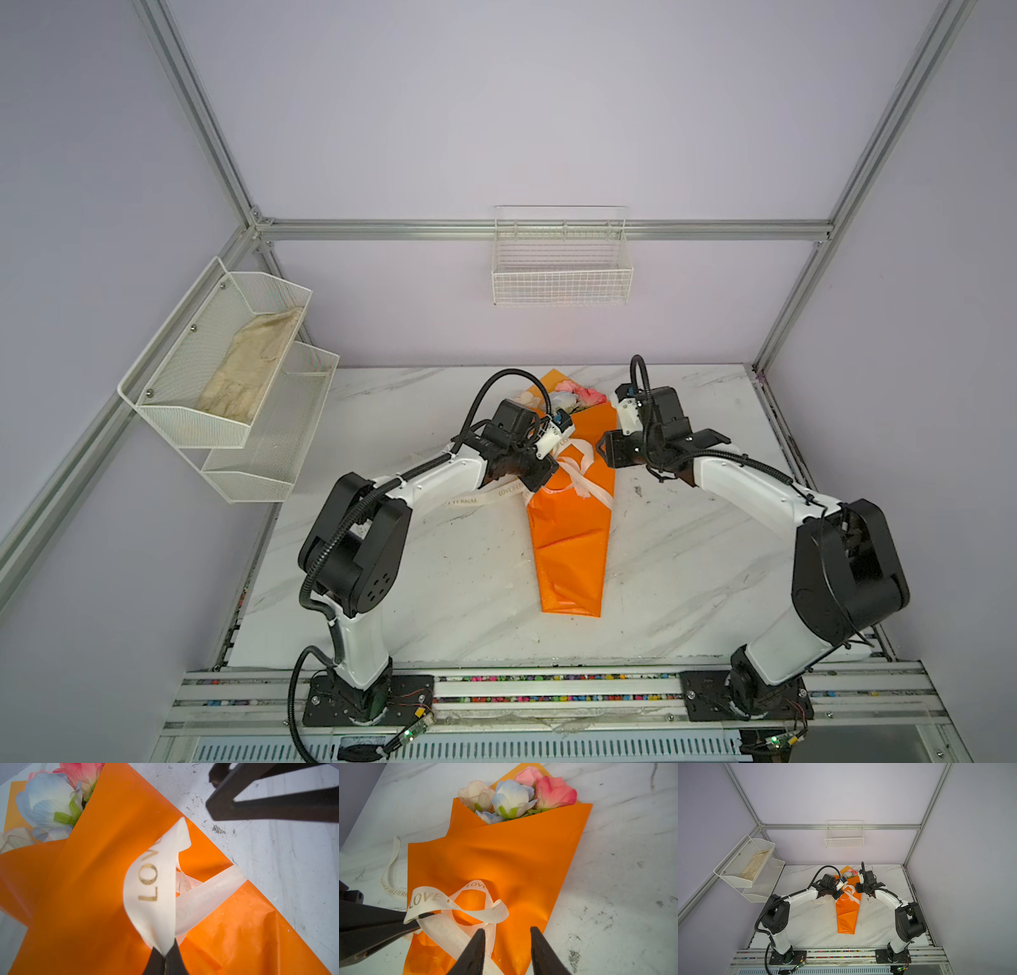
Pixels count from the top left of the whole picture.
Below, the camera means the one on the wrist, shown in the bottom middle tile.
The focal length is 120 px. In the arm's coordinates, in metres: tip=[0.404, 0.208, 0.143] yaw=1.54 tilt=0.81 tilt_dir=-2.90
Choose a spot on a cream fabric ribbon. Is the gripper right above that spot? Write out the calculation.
Cream fabric ribbon: pixel (427, 898)
Going straight down, the gripper lands at: (521, 920)
Gap right in the picture ≈ -0.069 m
Gap up in the picture ≈ 0.027 m
Picture right, in the arm's axes = (cos(yaw), sin(yaw)) = (cos(1.54), sin(1.54)) = (0.031, 1.000)
Picture up, in the arm's axes = (-sin(yaw), cos(yaw)) = (-1.000, 0.031)
Move = gap right × picture right + gap up × picture up = -0.069 × (0.031, 1.000) + 0.027 × (-1.000, 0.031) = (-0.029, -0.068) m
Target = tip + move = (0.404, 0.208) + (-0.029, -0.068) = (0.375, 0.140) m
Distance to move = √((-0.029)² + (-0.068)²) = 0.074 m
Lined up (within 0.02 m)? 0.074 ≥ 0.02, so no
